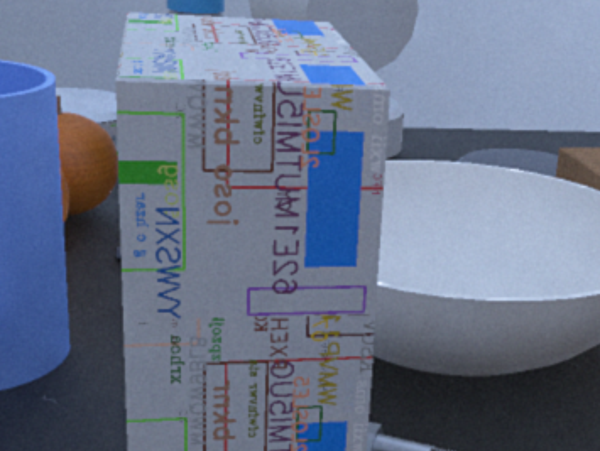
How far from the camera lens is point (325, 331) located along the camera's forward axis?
0.872ft

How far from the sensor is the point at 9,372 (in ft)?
1.34

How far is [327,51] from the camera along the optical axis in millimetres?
285

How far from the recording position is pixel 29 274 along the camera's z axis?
1.325 ft

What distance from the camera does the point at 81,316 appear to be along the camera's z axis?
47.3cm

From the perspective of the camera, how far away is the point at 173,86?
0.24m

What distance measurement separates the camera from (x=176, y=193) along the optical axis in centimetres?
24.9

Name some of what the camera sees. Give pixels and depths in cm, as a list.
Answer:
- box (247,306): 26.1 cm
- bowl (506,255): 51.6 cm

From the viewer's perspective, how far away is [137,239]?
9.90 inches
